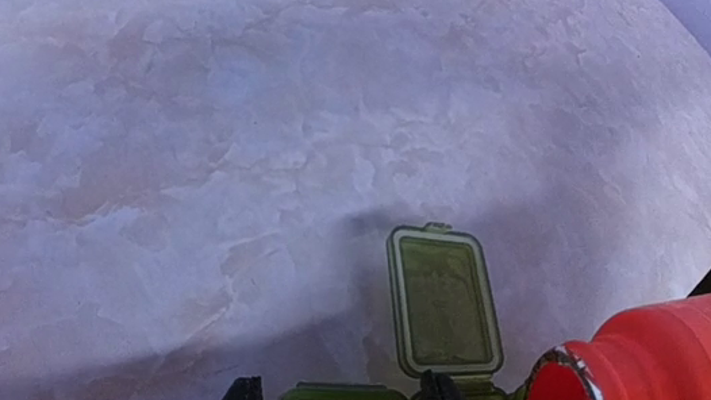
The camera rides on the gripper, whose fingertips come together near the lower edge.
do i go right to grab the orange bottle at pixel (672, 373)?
Yes
